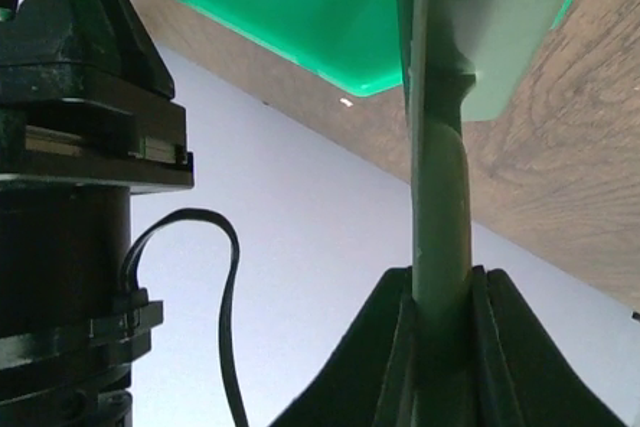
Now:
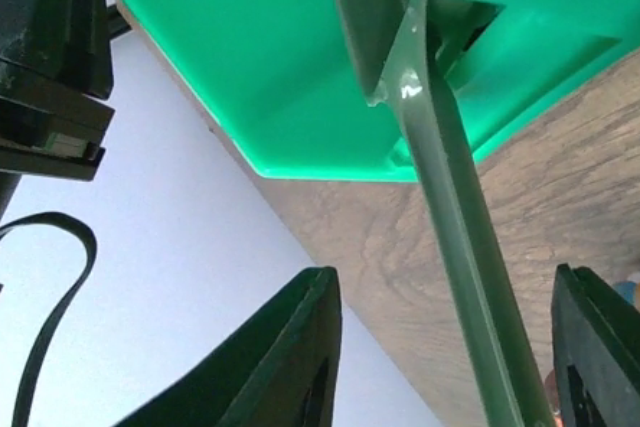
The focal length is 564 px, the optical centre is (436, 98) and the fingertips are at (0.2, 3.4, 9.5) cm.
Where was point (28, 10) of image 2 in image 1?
[64, 5]
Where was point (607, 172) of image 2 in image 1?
out of view
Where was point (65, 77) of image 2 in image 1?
[128, 76]
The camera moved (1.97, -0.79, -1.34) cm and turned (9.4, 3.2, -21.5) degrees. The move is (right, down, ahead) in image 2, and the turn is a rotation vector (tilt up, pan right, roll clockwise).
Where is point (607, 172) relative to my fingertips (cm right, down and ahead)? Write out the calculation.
Match in image 1: out of view, so can't triangulate
Estimated depth: about 17.9 cm
Right of the camera = (x - centre x) * depth / focal length = (607 - 436) * 17.9 / 564 = 5.4 cm
Down from the camera = (y - centre y) * depth / focal length = (172 - 98) * 17.9 / 564 = 2.3 cm
From the fingertips = (right, down, depth) - fingertips = (5.4, 2.3, 17.9) - (0.2, 3.4, 9.5) = (5.2, -1.1, 8.4) cm
If I closed now, would that point be between the fingertips? no
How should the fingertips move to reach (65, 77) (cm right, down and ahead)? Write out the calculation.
Match in image 1: (128, 76)
Lens distortion: small
Corrected for the turn = (128, 76) rotated by (-9.4, -3.2, 21.5) degrees = (103, 47)
Disparity in x = 103 - 65 = 38 px
Pixels from centre = 103 - 436 = -333 px
Depth = (focal length * move right - pixels from centre * move ahead) / disparity = (564 * 1.97 - (-333) * (-1.34)) / 38 = (1111.08 - 446.22) / 38 = 664.86 / 38 = 17.5 cm
Right of the camera: about -11.7 cm
Down from the camera: about -0.7 cm
From the fingertips = (right, down, depth) - fingertips = (-11.7, -0.7, 17.5) - (0.2, 3.4, 9.5) = (-11.9, -4.1, 8.0) cm
If I closed now, would that point be between the fingertips? no
